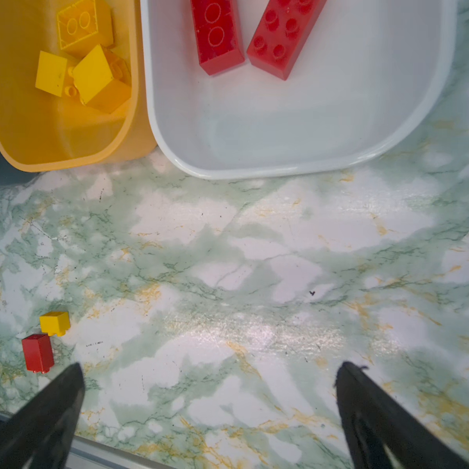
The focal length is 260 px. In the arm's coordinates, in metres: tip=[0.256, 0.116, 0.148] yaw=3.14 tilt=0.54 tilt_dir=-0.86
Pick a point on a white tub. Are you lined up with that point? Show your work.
White tub: at (299, 134)
Where the gripper would land: (264, 280)
Offset right in the image ≈ 0.027 m
Offset up in the image ≈ 0.110 m
Image right, in the arm's axes = (cos(yaw), sin(yaw)) = (cos(3.14), sin(3.14)) = (-1.000, 0.002)
Image up, in the arm's axes = (-sin(yaw), cos(yaw)) = (-0.002, -1.000)
Move = offset right × image right + offset up × image up = 0.027 × (-1.000, 0.002) + 0.110 × (-0.002, -1.000) = (-0.027, -0.110) m
Target = tip + move = (0.256, 0.116) + (-0.027, -0.110) = (0.229, 0.006) m
Length of the move = √((-0.027)² + (-0.110)²) = 0.113 m
Lined up (within 0.02 m)? 0.113 ≥ 0.02, so no
